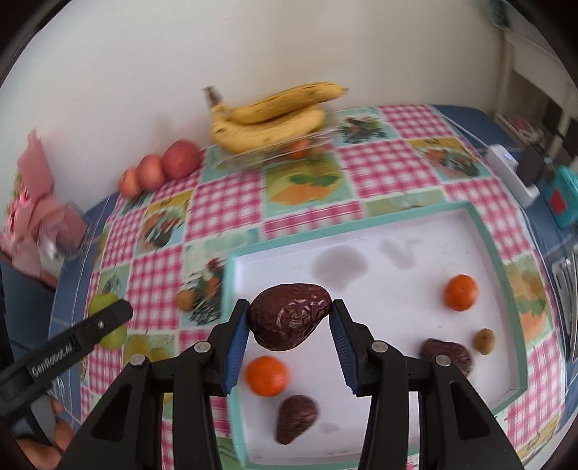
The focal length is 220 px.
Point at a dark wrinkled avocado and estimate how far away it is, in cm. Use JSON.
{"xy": [290, 316], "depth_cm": 10.1}
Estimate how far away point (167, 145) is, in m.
0.41
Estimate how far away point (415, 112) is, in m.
0.33
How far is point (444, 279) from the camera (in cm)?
18.9
